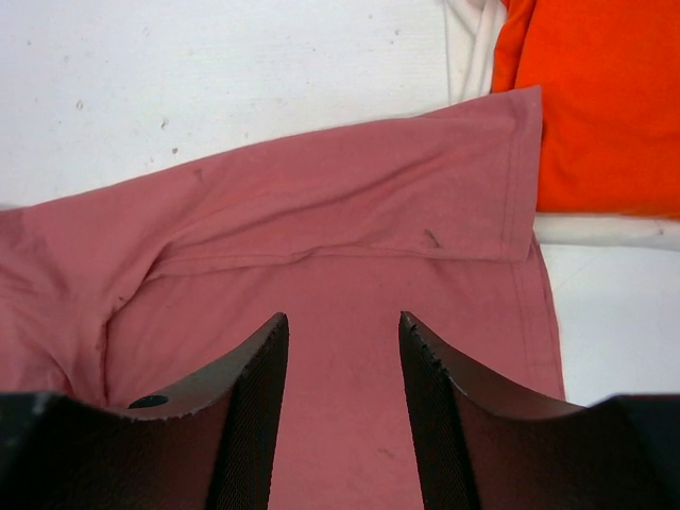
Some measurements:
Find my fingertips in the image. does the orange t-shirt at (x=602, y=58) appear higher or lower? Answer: higher
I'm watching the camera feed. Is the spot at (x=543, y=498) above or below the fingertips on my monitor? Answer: below
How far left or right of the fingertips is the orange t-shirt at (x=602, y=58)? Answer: 0.17 m to the right
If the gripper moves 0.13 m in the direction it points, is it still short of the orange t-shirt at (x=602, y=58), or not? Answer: yes
